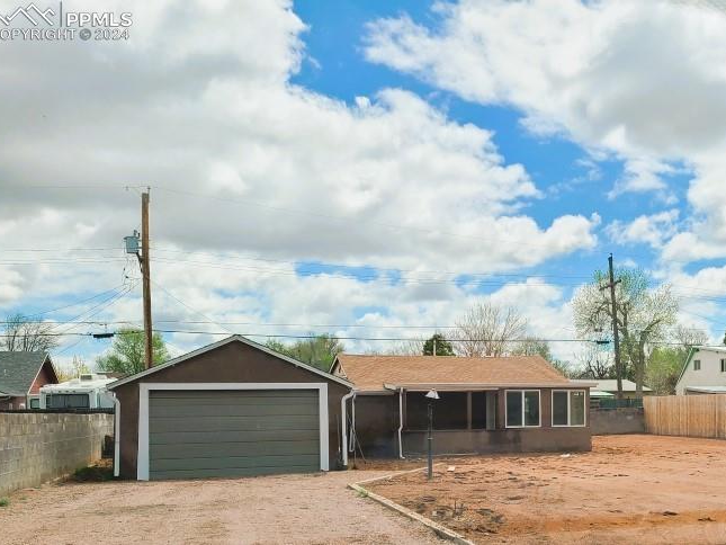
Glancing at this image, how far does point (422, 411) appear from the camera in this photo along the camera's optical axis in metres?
31.2

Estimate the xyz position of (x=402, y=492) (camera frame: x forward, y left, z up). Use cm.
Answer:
(1570, -75, -421)

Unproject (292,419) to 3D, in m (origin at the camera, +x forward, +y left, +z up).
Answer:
(23.01, 1.99, -4.13)

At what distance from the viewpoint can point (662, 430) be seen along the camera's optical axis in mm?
41030

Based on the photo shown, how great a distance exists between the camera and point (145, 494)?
1714 centimetres

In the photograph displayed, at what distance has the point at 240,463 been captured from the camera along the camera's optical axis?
22.4 meters

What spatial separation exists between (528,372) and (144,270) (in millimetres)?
14610

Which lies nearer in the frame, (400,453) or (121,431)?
(121,431)

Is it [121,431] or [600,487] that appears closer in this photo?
[600,487]

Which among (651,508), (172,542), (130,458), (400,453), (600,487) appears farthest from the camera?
(400,453)

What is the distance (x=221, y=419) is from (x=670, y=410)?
26423mm

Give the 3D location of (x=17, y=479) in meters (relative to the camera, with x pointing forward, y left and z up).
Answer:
(16.72, 7.06, -4.22)

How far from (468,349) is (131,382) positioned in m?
41.2

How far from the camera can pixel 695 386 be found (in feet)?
197

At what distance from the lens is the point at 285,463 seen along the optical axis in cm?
2280

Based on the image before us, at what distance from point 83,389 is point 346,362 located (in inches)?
552

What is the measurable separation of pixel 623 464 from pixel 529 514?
11.9m

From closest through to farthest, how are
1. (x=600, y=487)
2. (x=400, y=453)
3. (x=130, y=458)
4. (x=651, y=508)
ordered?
1. (x=651, y=508)
2. (x=600, y=487)
3. (x=130, y=458)
4. (x=400, y=453)

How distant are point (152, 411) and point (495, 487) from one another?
10.1 metres

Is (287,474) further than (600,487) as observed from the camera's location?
Yes

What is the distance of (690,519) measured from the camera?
11.9 metres

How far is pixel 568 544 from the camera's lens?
10.1 m

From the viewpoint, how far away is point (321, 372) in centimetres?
2332
